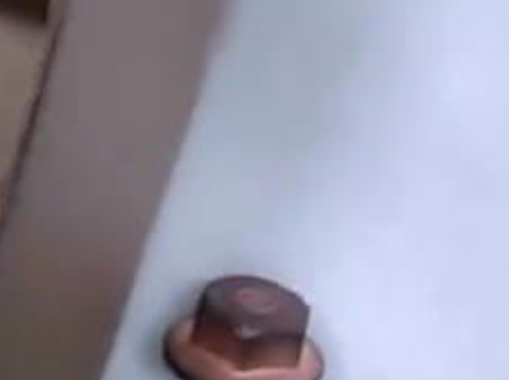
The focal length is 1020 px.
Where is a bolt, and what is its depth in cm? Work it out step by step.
Position in the image: (247, 351)
Opposite edges: (178, 372), (306, 328)
Span in pixels = √((306 - 178)² + (372 - 328)²) = 135 px
Physical span ≈ 1.8 cm
Depth = focal length · physical span / span in pixels = 1020 · 1.8 / 135 = 13.6 cm
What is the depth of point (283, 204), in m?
0.14
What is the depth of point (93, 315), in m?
0.13
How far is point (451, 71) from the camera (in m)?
0.13
